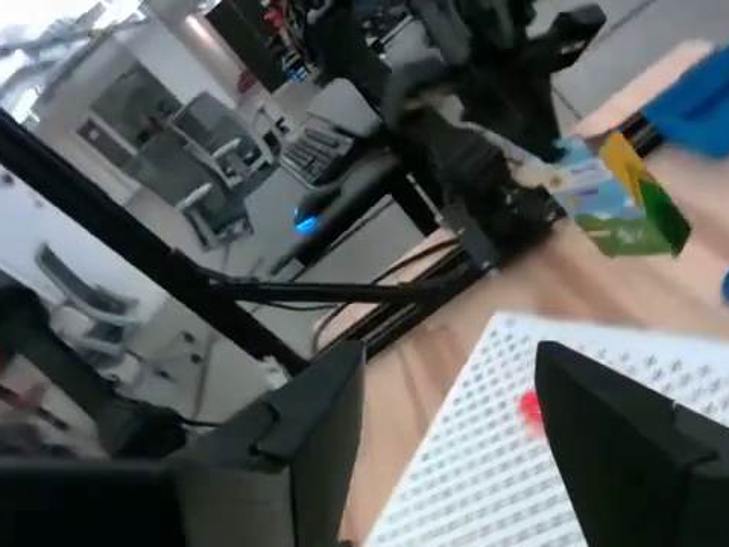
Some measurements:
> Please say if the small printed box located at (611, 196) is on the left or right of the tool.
right
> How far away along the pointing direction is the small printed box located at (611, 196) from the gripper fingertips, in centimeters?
about 25.4 cm
